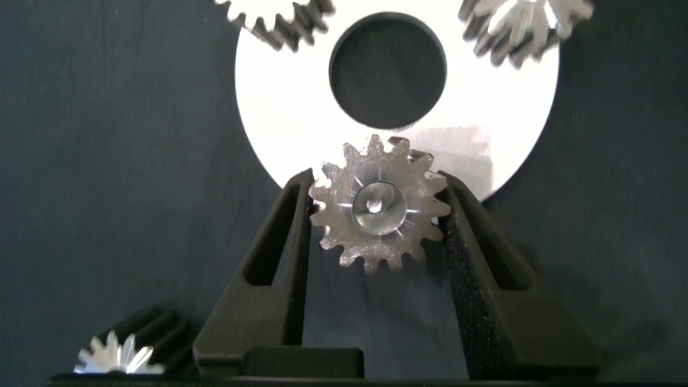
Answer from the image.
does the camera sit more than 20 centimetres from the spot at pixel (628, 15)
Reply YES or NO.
NO
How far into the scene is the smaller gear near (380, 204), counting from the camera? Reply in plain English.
Somewhere near 10.3 centimetres.
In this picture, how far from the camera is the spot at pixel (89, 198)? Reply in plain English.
About 18.7 centimetres.
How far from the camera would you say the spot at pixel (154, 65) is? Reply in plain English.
Approximately 17.3 centimetres.
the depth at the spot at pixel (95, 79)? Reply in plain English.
Its depth is about 17.9 centimetres.
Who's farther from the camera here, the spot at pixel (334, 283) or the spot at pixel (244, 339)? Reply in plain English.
That's the spot at pixel (334, 283).
